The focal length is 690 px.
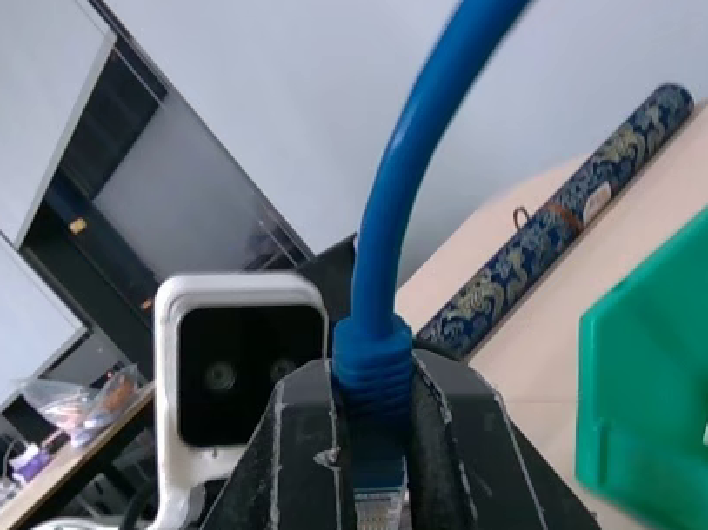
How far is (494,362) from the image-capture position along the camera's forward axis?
18.65 inches

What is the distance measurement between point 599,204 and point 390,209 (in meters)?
0.524

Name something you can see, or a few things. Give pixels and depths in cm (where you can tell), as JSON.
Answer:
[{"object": "clear plug", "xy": [376, 506]}, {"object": "green bin", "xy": [694, 426], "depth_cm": 24.3}, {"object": "tube", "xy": [557, 216], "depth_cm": 55.1}]

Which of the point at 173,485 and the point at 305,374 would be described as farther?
the point at 173,485

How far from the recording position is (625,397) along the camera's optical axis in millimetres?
244

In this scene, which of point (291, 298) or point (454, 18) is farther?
point (291, 298)

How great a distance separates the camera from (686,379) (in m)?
0.246

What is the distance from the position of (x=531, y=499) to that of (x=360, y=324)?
3.0cm

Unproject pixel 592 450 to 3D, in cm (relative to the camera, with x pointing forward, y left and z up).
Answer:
(23.9, -8.2, -6.5)

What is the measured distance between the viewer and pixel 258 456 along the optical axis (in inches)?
2.85

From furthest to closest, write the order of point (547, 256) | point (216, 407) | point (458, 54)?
point (547, 256) → point (216, 407) → point (458, 54)

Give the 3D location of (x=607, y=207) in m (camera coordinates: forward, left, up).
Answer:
(0.564, -0.201, 0.045)

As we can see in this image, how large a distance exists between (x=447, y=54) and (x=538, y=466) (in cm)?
4.2

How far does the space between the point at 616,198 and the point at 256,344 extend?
449 mm

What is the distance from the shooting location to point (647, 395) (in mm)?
246

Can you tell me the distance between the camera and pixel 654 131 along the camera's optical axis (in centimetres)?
58.3

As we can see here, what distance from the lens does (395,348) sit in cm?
8.6

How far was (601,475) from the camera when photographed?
0.769 ft
